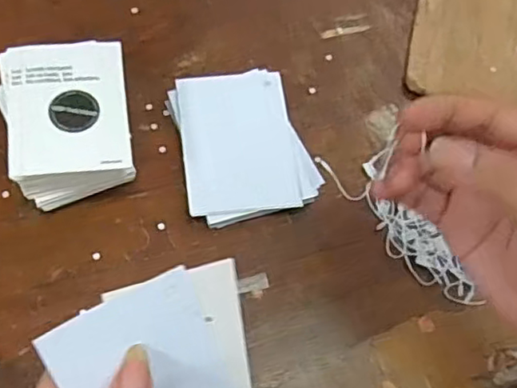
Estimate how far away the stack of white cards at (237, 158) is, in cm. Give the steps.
Edges: (232, 74), (260, 215)
Actual span ≈ 9.6 cm
Span in pixels = √((260 − 232)² + (215 − 74)²) = 144 px
Focal length ≈ 610 px
Depth = focal length × actual span / span in pixels = 610 × 9.6 / 144 = 40.7 cm
